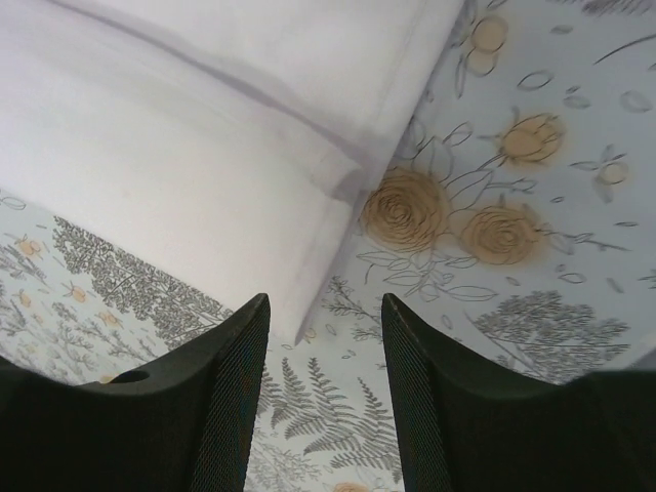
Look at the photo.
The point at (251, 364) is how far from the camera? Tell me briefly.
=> Around 4.5 inches.
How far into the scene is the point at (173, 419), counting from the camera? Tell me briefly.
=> 2.3 inches, roughly.
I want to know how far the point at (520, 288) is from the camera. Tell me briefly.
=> Looks like 6.7 inches.
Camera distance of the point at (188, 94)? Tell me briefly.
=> 7.0 inches from the camera.
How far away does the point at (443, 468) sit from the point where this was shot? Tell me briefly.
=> The point at (443, 468) sits about 2.7 inches away.
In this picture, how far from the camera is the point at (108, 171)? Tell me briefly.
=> I'd say 8.6 inches.
